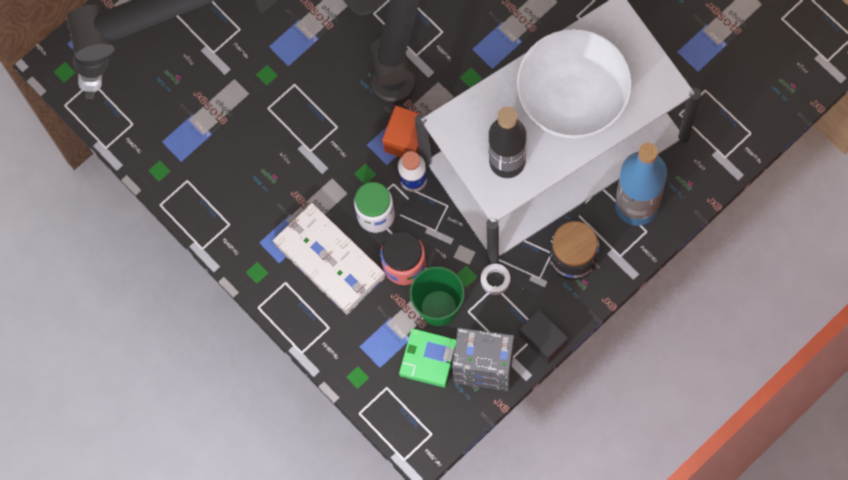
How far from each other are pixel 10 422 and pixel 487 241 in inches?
48.17

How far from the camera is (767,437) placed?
383.2cm

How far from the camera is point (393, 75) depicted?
11.947ft

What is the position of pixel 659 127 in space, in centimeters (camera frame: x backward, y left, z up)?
(-373.9, -40.9, 19.6)

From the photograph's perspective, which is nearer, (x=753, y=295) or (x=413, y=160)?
(x=413, y=160)

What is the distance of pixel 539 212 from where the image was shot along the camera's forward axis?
370.7cm

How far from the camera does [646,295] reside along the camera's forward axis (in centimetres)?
429.2

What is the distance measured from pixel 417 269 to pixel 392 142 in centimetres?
22.9

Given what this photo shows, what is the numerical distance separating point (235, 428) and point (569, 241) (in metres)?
0.976

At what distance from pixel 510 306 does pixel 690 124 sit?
434mm

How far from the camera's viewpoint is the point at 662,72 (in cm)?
352.5

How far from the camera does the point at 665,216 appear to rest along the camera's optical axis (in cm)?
370.5

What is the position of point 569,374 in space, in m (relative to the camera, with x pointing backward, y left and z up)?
(-4.256, -0.288, -0.266)

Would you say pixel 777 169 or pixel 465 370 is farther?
pixel 777 169

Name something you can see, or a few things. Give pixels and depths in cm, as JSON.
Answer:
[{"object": "block", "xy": [543, 336], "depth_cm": 360.0}, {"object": "box", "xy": [428, 358], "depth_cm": 362.7}]

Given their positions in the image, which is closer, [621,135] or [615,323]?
[621,135]

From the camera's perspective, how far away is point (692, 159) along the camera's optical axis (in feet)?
12.237

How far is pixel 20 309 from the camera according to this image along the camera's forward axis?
4.333 meters
